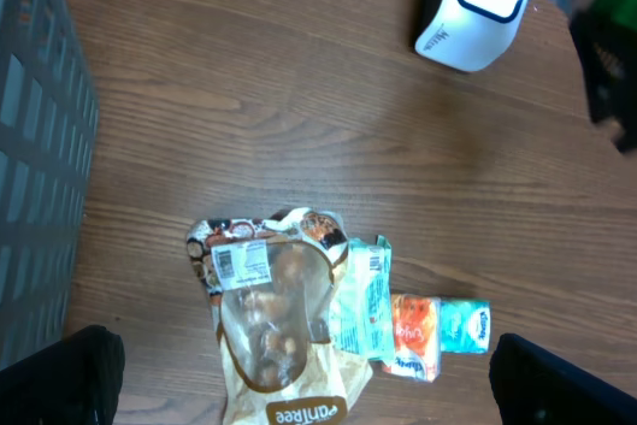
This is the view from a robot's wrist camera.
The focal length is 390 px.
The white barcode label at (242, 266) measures 4.8 cm across.
